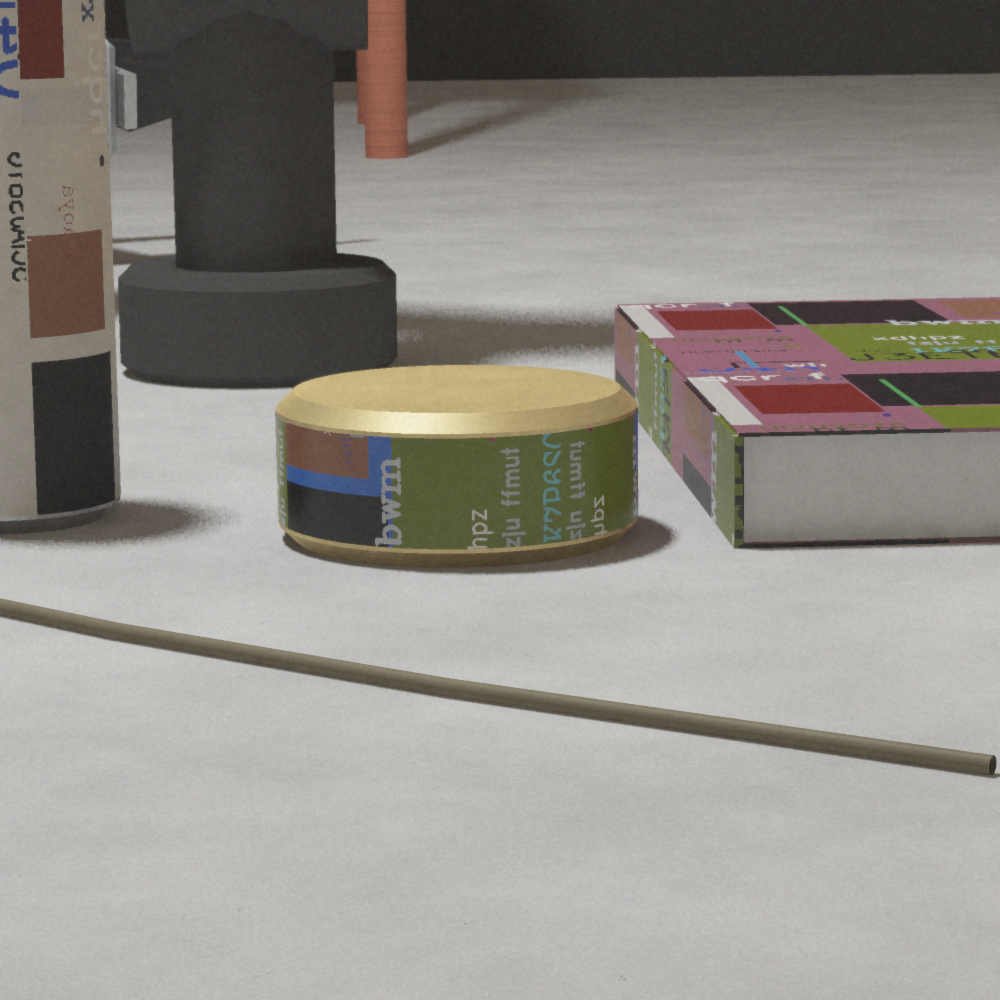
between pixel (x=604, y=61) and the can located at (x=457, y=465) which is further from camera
pixel (x=604, y=61)
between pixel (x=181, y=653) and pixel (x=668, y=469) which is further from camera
pixel (x=668, y=469)
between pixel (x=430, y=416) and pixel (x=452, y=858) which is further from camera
pixel (x=430, y=416)
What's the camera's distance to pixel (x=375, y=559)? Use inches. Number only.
26
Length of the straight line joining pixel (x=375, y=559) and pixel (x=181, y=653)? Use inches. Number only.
4
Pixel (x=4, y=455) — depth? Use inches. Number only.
28
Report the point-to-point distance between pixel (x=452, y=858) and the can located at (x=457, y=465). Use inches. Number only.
8
